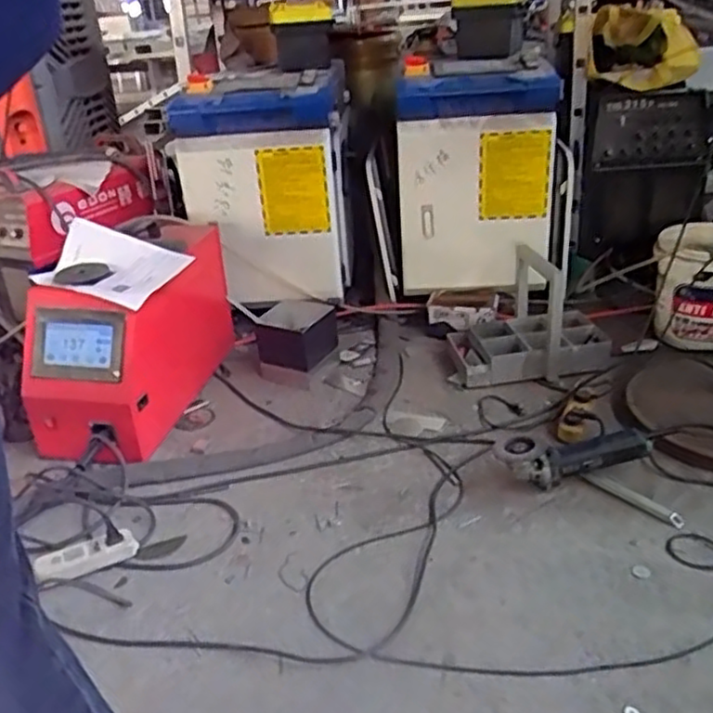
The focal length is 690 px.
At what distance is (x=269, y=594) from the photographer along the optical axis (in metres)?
1.17

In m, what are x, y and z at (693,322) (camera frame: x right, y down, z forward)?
(0.918, -0.092, 1.886)

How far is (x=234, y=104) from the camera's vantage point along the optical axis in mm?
1750

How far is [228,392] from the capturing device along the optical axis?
5.783 ft

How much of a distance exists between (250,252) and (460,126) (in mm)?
636

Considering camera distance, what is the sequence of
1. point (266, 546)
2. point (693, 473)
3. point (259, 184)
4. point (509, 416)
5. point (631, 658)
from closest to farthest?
point (631, 658) < point (266, 546) < point (693, 473) < point (509, 416) < point (259, 184)

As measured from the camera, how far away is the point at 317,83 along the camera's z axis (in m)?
1.76

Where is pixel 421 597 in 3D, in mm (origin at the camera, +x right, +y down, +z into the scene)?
(108, 397, 1142)

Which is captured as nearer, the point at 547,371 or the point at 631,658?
the point at 631,658

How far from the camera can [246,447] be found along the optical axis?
1.58 metres

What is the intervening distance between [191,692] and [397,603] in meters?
0.34

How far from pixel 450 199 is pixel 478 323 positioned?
34.7 centimetres

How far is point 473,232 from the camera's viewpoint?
6.225 feet

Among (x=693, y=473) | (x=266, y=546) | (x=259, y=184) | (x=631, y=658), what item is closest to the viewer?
(x=631, y=658)

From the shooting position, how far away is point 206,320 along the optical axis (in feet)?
6.17

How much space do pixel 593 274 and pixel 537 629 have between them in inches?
52.37

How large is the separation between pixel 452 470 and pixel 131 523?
652 millimetres

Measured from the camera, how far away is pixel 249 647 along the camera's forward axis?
105.3 centimetres

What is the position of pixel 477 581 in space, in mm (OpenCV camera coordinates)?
(203, 378, 1163)

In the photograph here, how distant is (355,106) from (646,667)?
1907 millimetres

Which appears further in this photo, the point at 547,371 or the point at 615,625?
the point at 547,371

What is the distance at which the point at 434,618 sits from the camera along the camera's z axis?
1.10m

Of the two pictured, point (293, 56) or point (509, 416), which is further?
point (293, 56)
